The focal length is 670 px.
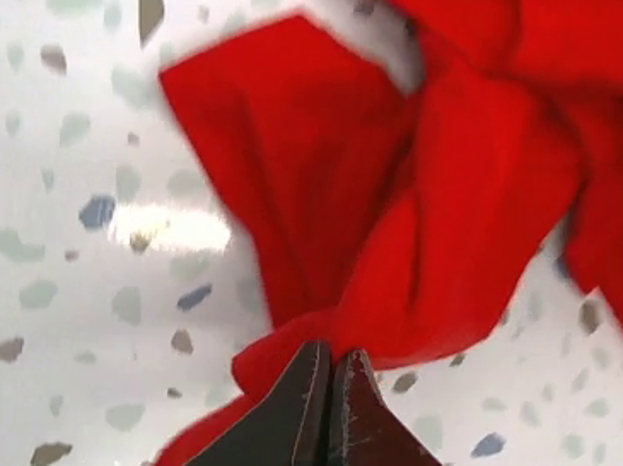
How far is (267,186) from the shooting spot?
0.297 metres

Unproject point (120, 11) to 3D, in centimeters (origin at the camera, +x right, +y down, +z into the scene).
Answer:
(-8.2, -9.5, 29.5)

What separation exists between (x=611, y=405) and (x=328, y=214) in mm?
209

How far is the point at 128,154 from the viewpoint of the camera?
29.1 centimetres

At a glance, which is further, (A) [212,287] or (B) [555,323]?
(B) [555,323]

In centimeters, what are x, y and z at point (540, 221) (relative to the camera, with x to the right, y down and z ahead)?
(11.0, -0.6, 31.2)

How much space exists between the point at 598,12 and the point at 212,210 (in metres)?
0.187

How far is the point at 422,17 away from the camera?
0.974 feet

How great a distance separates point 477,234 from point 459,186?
0.019 meters

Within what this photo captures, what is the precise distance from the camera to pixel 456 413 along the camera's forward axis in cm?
33.3

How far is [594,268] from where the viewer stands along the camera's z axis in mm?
358

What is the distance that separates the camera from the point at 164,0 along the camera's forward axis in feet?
0.991

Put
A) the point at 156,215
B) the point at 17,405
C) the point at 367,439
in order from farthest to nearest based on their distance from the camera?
the point at 156,215 → the point at 17,405 → the point at 367,439

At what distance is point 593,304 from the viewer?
1.207 feet

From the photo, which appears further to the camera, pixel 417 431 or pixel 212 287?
pixel 417 431

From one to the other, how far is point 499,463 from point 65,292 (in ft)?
0.748

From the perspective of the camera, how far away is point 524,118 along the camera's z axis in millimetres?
282

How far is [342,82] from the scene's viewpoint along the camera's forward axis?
31.2 centimetres

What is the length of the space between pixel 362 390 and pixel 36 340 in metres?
0.200

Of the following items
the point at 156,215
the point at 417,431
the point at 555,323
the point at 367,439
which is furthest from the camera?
the point at 555,323

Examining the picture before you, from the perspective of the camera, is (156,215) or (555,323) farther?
(555,323)

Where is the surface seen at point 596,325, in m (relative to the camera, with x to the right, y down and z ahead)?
(0.164, 0.053, 0.368)
